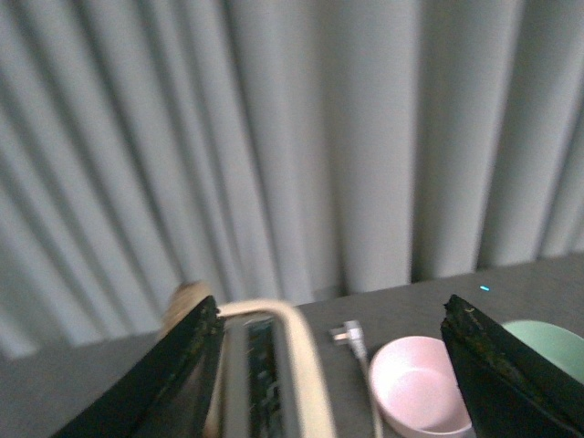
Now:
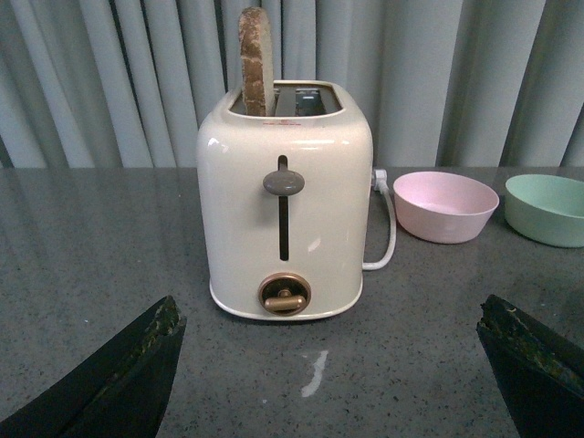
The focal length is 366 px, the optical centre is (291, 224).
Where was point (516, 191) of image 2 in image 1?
hidden
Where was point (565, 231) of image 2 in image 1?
hidden
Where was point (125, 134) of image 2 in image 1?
[67, 317]
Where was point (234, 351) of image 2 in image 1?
out of view
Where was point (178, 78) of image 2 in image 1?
[115, 260]
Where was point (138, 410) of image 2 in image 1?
on the gripper
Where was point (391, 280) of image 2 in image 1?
out of view
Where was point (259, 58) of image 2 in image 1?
hidden
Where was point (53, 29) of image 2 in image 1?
out of view
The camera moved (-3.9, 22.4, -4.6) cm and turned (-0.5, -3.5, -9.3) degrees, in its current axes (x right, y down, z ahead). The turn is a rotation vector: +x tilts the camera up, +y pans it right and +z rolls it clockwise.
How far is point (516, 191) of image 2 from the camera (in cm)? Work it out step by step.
Match in image 1: hidden, so can't triangulate
Depth ≈ 46.4 cm
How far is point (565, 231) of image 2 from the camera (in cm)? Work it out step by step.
Match in image 1: hidden, so can't triangulate
Depth ≈ 38.8 cm
